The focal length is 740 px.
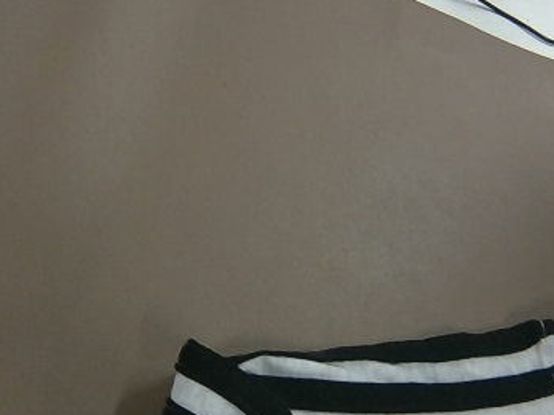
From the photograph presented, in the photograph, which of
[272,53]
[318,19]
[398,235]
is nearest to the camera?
[398,235]

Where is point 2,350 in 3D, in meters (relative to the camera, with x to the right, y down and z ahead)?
(-0.094, 0.049, 0.250)

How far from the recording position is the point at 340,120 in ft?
1.19

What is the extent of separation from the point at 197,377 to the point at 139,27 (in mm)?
172

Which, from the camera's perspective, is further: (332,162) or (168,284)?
(332,162)

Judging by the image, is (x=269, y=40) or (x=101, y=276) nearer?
(x=101, y=276)

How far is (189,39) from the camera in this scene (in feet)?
1.15

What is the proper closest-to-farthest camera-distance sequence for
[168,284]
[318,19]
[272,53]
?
[168,284]
[272,53]
[318,19]

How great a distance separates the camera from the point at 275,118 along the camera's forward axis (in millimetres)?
347

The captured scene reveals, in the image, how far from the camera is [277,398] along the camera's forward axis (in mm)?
262

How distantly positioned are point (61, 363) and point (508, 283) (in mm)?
206

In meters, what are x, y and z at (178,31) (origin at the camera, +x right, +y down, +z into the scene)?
(-0.047, -0.084, 0.350)

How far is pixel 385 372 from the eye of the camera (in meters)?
0.30

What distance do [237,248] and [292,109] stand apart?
8.3 centimetres

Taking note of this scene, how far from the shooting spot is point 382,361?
306 millimetres

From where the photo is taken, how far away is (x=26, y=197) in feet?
0.92

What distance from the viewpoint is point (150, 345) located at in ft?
0.89

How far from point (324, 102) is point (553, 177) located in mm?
129

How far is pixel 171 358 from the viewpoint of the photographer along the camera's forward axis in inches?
10.72

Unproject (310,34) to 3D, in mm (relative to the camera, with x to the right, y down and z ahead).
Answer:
(17, -90, 384)

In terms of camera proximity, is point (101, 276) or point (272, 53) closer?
point (101, 276)

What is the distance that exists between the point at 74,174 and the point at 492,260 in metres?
0.20

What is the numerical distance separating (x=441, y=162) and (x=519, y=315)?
0.266ft
